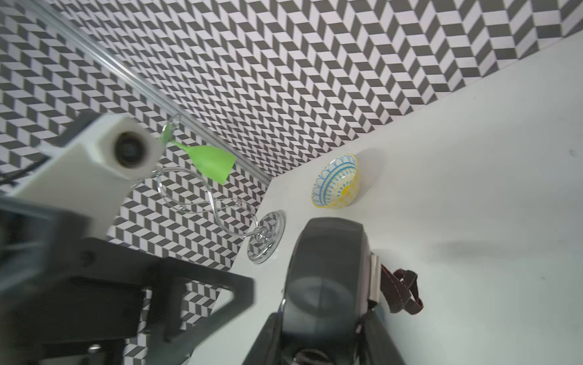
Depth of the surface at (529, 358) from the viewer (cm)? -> 16.6 cm
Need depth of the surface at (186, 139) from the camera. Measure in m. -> 0.724 m
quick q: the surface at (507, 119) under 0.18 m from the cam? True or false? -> false
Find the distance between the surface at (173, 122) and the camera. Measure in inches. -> 27.4 in
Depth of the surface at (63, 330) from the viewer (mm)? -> 123 mm
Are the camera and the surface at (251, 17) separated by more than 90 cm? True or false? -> false
